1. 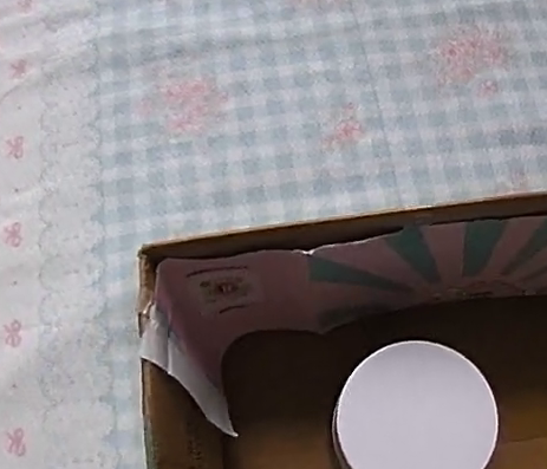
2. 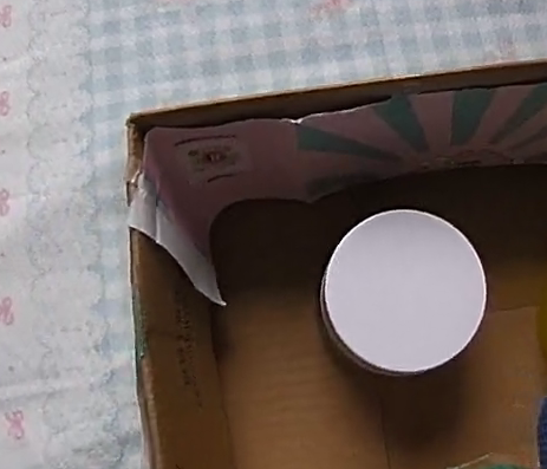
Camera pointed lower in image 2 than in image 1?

yes

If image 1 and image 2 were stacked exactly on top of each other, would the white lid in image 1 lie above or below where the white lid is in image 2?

below

